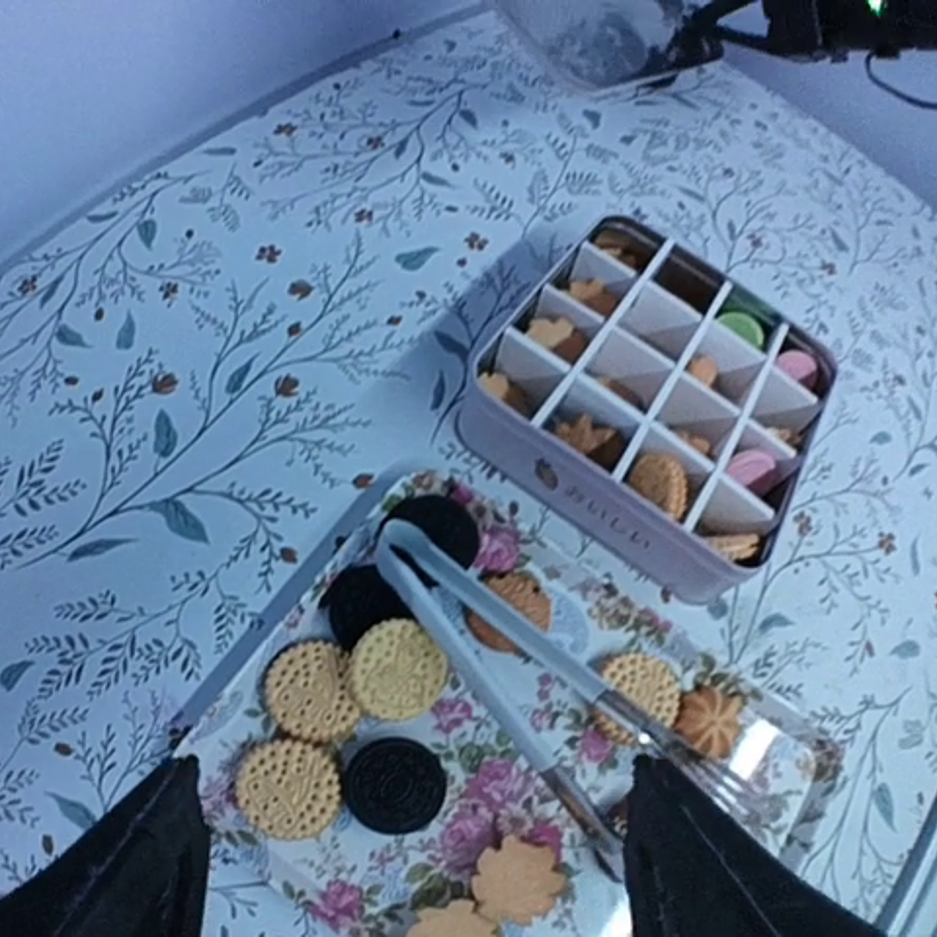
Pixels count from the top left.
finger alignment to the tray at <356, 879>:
left: 2.7 cm and down: 19.8 cm
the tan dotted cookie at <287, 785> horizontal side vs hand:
left
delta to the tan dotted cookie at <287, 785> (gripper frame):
left: 5.7 cm, down: 16.0 cm and forward: 11.9 cm
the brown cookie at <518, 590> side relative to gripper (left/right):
right
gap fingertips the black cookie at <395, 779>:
20.0 cm
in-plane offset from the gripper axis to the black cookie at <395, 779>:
left: 0.9 cm and down: 15.8 cm
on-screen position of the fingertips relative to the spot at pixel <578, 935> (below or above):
above
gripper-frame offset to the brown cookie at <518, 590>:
right: 5.1 cm, down: 11.1 cm and forward: 20.4 cm
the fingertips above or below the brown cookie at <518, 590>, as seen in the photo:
below
